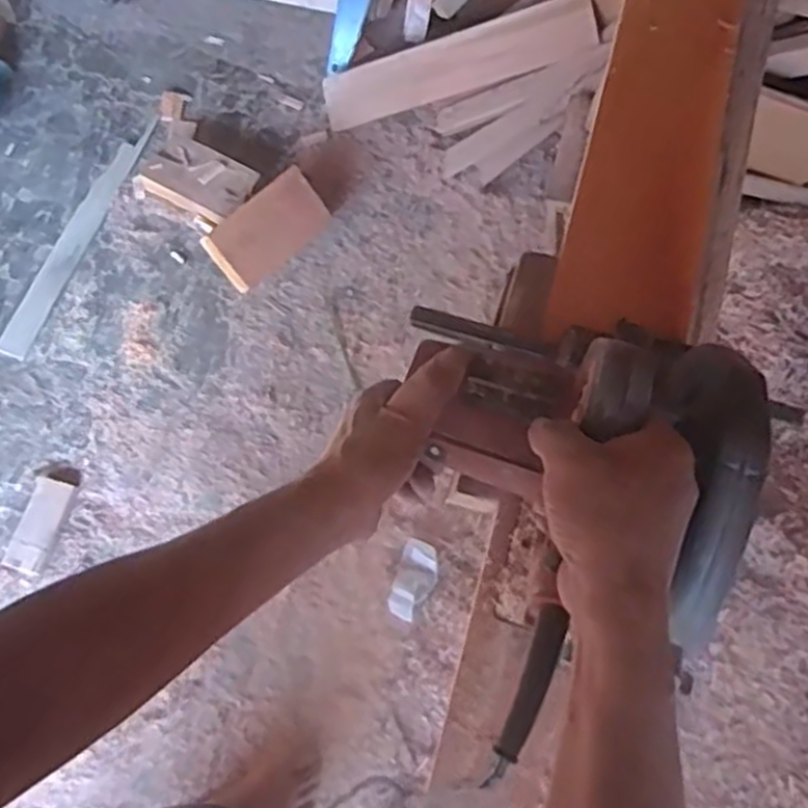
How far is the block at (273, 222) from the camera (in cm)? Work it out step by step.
Edge pixels: (219, 270), (316, 192)
Actual size ~ 22.9 cm
Apparent size = sqrt((316 - 219)**2 + (270 - 192)**2) = 124 px
Focal length ~ 800 px
Depth = focal length * actual size / apparent size = 800 * 22.9 / 124 = 147.7 cm
